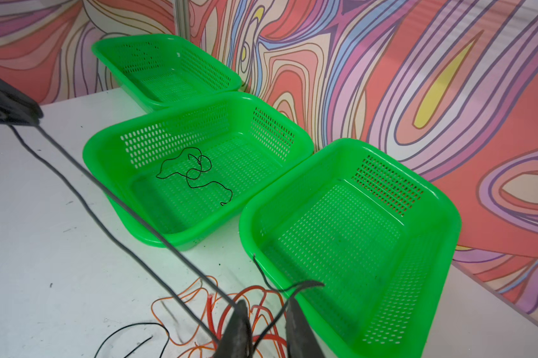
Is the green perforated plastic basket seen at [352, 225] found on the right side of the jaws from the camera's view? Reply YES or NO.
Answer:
YES.
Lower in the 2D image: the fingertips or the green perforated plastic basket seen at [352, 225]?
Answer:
The fingertips.
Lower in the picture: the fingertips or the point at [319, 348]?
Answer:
The point at [319, 348].
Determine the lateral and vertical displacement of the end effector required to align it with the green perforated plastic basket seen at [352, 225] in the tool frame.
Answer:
Right 7.5 inches, down 7.2 inches.
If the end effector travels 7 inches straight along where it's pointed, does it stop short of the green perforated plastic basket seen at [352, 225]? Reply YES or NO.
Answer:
YES.
